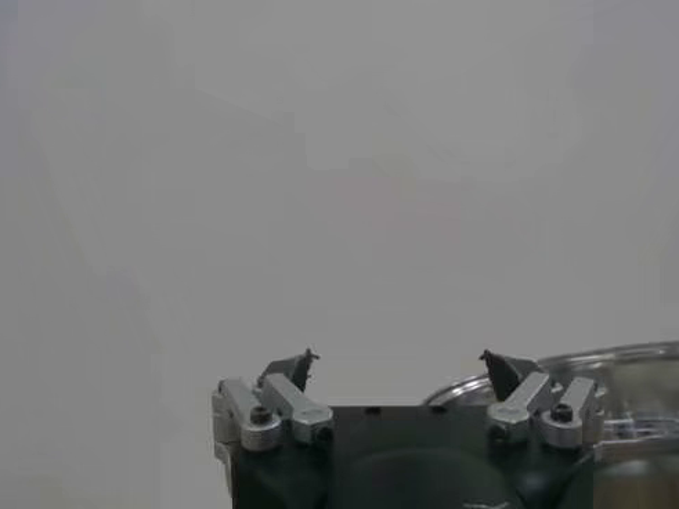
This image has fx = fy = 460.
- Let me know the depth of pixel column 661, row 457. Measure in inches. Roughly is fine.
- Close to 8 inches.
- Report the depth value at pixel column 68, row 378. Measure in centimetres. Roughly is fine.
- Approximately 64 centimetres.
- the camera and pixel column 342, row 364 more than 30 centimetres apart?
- yes
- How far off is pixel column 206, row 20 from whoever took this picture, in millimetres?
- It's roughly 691 millimetres from the lens.
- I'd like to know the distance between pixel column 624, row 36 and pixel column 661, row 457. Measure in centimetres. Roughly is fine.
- Just about 78 centimetres.
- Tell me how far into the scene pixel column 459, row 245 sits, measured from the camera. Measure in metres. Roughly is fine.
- About 0.69 metres.
